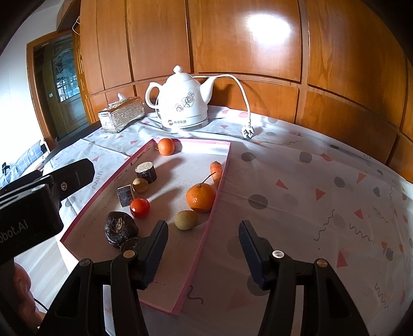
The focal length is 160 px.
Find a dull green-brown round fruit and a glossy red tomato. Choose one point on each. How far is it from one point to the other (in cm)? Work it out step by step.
Dull green-brown round fruit: pixel (186, 219), depth ≈ 18.5 cm
Glossy red tomato: pixel (140, 207), depth ≈ 20.1 cm
Gap across the image ≈ 6.6 cm
Depth gap = 20.1 - 18.5 = 1.6 cm
Distance = sqrt(gap across the image^2 + depth gap^2) = sqrt(6.6^2 + 1.6^2) = 6.8 cm
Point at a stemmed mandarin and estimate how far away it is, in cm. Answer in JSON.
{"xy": [201, 196], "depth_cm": 20.0}
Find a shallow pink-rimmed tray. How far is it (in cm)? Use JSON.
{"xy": [144, 155], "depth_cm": 33.1}
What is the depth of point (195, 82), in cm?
39.0
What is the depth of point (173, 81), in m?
0.378
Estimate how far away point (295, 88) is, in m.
0.345
